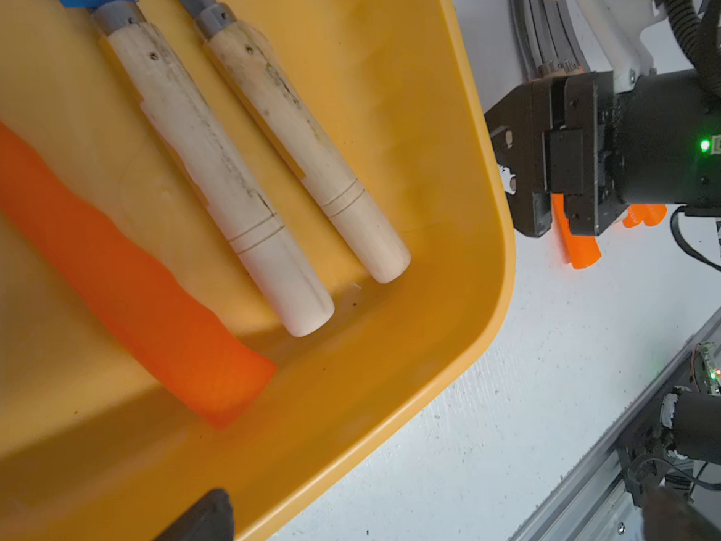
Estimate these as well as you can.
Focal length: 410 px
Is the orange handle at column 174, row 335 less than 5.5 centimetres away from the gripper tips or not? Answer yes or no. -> No
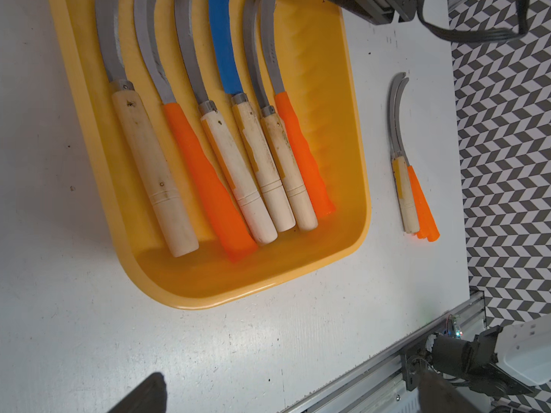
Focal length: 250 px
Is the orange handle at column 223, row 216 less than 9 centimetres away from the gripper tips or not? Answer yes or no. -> No
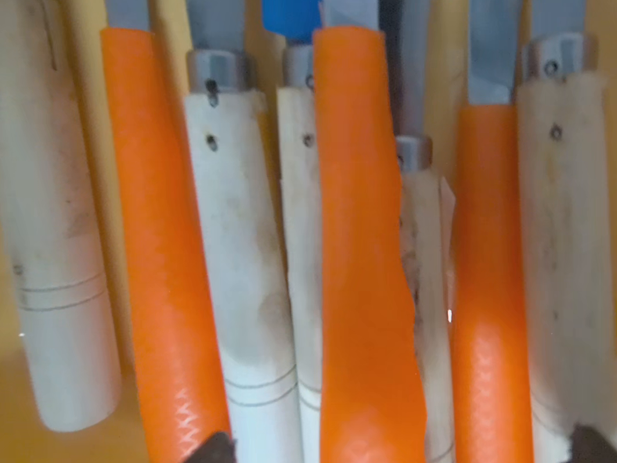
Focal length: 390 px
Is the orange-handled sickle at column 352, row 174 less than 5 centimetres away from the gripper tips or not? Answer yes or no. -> No
